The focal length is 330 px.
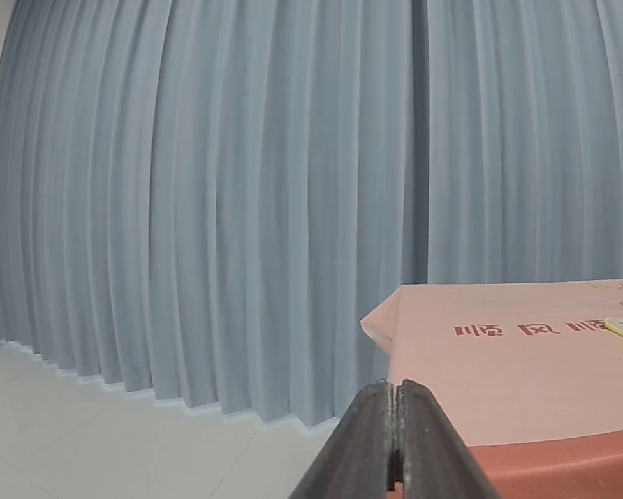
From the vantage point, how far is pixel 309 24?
1.19 m

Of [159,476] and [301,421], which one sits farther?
[301,421]

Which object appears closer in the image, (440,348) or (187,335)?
(440,348)

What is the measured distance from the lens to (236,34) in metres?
1.30

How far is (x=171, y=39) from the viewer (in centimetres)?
139.4

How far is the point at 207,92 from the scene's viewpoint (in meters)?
1.39

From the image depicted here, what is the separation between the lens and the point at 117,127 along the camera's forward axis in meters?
1.49

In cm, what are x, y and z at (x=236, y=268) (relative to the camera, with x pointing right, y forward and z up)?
(-31.5, 142.2, -8.3)

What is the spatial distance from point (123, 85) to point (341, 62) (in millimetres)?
1104

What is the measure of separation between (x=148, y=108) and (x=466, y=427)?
5.609 feet

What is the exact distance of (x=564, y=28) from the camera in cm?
91.9

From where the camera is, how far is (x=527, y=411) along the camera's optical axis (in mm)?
216

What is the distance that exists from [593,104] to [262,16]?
1459 millimetres

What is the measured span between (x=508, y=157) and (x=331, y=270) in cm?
82.9

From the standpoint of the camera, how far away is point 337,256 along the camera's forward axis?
1287 mm

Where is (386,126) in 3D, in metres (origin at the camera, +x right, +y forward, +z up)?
(0.270, 1.166, 0.459)

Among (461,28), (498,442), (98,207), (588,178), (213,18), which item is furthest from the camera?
(98,207)

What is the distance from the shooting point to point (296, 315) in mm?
1358

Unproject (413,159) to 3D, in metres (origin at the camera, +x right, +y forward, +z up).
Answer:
(0.371, 1.155, 0.331)

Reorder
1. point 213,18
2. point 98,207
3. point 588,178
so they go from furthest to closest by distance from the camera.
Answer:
1. point 98,207
2. point 213,18
3. point 588,178

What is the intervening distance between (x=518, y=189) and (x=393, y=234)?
524mm

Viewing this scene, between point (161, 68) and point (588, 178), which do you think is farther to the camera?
point (161, 68)

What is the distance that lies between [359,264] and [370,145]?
0.45m
